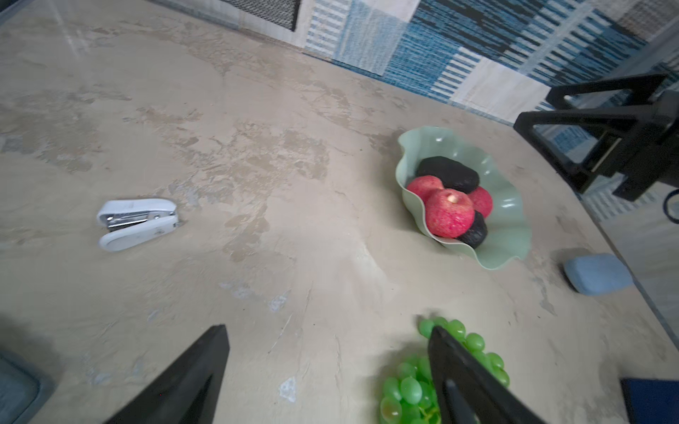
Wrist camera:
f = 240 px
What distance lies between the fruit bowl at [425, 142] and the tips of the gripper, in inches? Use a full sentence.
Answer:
The fruit bowl at [425, 142] sits 14.8 inches from the gripper's fingertips.
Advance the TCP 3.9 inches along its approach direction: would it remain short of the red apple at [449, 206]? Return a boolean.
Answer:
true
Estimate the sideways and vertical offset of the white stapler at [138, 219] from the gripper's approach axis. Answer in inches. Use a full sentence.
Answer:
To line the gripper up with the white stapler at [138, 219] in its own frame, it should move 6.7 inches to the left and 0.9 inches down.
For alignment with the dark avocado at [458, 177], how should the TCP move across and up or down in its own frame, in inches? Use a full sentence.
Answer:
To line the gripper up with the dark avocado at [458, 177] in its own frame, it should move 7.8 inches to the right and 1.4 inches down.
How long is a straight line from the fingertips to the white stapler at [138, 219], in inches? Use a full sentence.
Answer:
The distance separating the white stapler at [138, 219] from the fingertips is 8.5 inches.
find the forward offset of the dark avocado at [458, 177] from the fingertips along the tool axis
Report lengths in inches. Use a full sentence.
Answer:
The approach depth from the fingertips to the dark avocado at [458, 177] is about 10.5 inches.
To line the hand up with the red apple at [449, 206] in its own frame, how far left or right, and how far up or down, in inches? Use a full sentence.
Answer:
To line the gripper up with the red apple at [449, 206] in its own frame, it should move 5.9 inches to the right and 1.6 inches down.
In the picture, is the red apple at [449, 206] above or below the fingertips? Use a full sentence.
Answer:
In the picture, the red apple at [449, 206] is above the fingertips.
